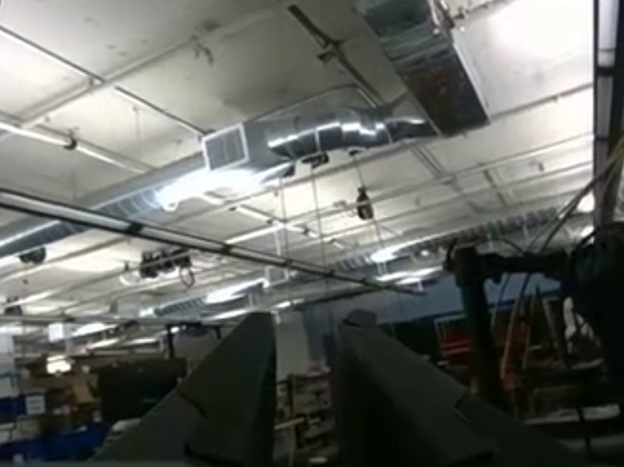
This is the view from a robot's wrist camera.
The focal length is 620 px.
Query: How much more distant than the spot at (44, 94) is the spot at (525, 189) in cm? Answer in JSON.
Result: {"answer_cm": 215}
Query: What's the depth to the spot at (186, 140) in cm? Answer in JSON.
Result: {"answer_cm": 412}
Query: Could you estimate how far the spot at (552, 111) is from the camera in cm? Answer in JSON.
Result: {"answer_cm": 440}
